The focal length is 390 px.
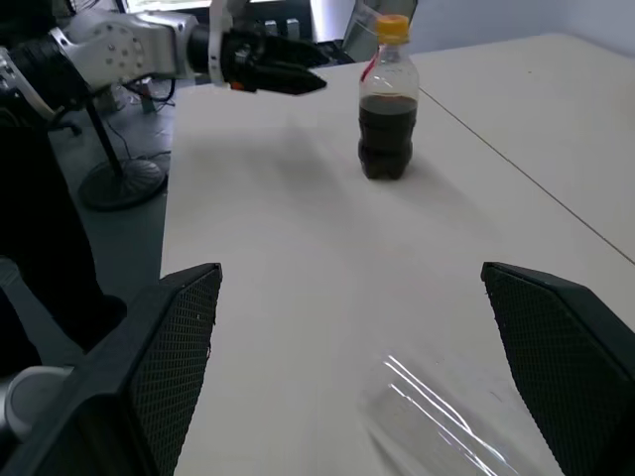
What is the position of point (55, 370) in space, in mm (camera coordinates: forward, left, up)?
(387, 257, -131)

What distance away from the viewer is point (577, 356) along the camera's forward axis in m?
0.067

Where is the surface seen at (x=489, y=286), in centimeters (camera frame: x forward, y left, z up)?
(10.1, -4.6, -1.2)

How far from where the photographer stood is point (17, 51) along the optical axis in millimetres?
356

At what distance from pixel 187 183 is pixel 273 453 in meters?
0.318

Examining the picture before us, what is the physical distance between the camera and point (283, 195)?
0.431 meters

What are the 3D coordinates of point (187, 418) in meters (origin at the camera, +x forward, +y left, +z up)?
(0.076, 0.024, -0.035)

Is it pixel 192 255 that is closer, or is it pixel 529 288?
pixel 529 288

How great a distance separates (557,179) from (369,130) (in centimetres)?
21.7

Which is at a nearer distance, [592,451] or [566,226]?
[592,451]

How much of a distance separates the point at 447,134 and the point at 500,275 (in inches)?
18.32

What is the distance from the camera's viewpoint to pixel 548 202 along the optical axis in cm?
39.7

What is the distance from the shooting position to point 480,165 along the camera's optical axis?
1.504ft

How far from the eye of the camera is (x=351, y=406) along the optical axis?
25.2 cm

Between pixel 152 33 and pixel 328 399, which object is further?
pixel 152 33

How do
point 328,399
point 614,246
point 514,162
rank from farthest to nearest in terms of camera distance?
point 514,162, point 614,246, point 328,399

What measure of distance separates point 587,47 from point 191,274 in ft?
3.094

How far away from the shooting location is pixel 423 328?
29.1 centimetres

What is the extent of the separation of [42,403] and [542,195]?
531 mm

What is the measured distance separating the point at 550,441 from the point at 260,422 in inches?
8.04

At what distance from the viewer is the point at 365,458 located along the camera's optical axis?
0.752ft

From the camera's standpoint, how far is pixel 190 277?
0.086m

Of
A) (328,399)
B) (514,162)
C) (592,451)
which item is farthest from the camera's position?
(514,162)
